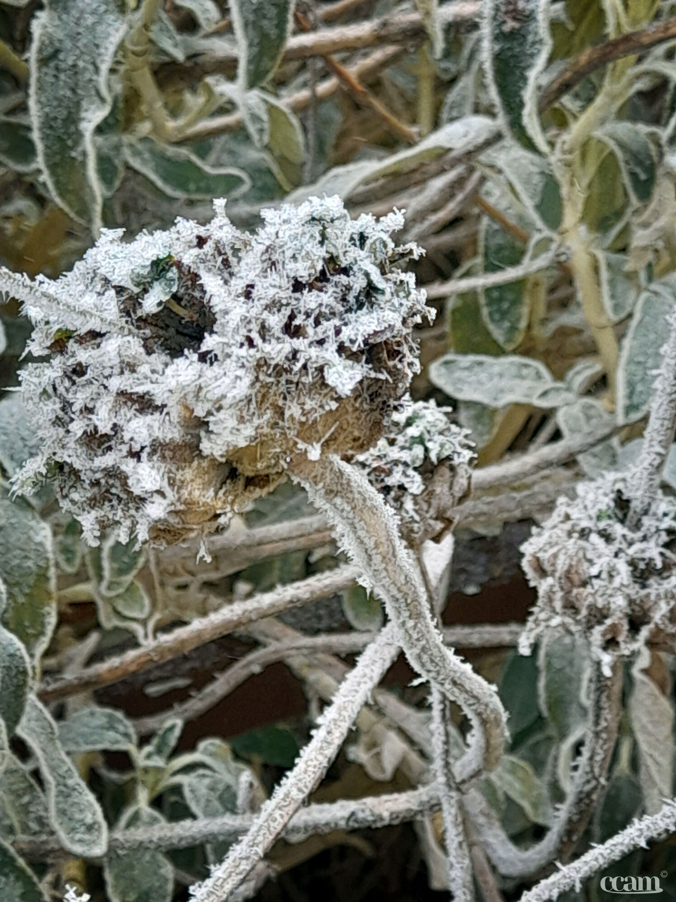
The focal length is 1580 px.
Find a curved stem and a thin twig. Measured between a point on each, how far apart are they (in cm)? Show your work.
Curved stem: at (404, 601), depth ≈ 16.6 cm
Thin twig: at (240, 824), depth ≈ 22.9 cm
Gap across the image ≈ 4.4 cm
Depth gap = 22.9 − 16.6 = 6.3 cm
Total distance = √(gap across the image² + depth gap²) = √(4.4² + 6.3²) = 7.7 cm
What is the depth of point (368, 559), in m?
0.160
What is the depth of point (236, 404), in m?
0.142
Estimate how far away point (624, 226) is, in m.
0.285
